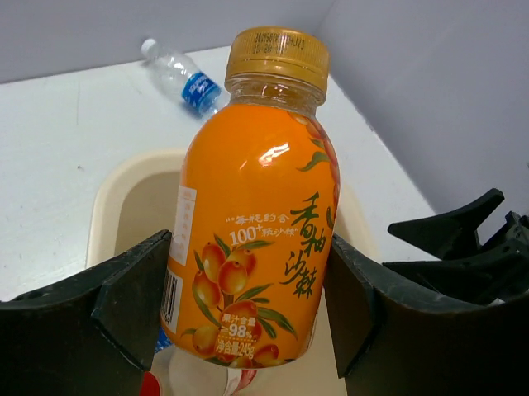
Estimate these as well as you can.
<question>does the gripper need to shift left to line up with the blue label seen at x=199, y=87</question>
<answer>Yep</answer>
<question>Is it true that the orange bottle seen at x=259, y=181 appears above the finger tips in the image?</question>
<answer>Yep</answer>
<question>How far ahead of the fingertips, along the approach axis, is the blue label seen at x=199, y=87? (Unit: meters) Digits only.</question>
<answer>0.404</answer>
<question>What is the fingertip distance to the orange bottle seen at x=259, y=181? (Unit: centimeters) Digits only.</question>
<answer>4.9</answer>
